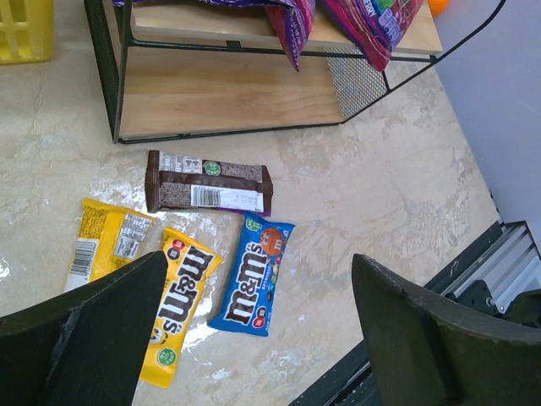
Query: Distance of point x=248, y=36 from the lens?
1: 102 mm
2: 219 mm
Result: 2
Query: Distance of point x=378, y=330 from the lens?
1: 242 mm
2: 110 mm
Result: 2
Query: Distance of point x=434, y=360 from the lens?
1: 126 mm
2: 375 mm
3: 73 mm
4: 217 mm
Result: 3
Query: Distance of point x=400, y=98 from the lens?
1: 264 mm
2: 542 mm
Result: 2
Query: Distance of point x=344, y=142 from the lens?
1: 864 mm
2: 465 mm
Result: 2
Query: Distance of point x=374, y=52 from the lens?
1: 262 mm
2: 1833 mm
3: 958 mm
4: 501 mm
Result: 1
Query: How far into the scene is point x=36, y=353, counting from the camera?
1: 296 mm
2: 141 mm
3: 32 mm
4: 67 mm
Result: 4
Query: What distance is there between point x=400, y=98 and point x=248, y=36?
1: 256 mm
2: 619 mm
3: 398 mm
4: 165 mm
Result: 3
